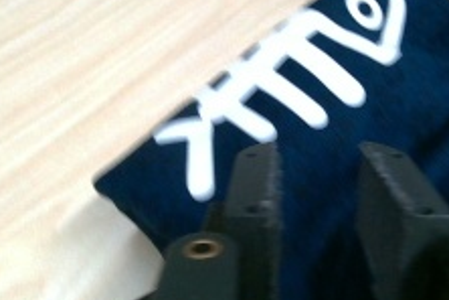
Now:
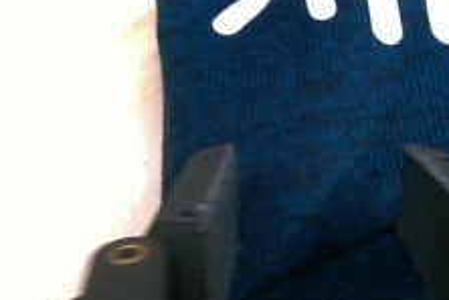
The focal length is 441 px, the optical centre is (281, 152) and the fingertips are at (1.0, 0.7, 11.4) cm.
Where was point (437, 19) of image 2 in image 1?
[339, 91]
